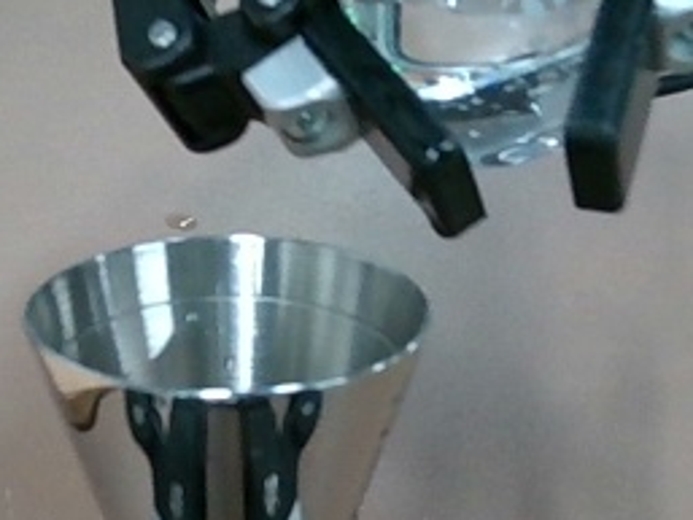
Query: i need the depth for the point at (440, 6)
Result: Maybe 18.0 centimeters.
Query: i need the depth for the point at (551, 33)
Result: Maybe 18.1 centimeters.
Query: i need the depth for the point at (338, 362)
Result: Maybe 13.6 centimeters.
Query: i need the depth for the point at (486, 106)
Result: Maybe 19.0 centimeters.
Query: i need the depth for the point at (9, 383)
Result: Maybe 29.5 centimeters.
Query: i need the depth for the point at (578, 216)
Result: Maybe 46.2 centimeters.
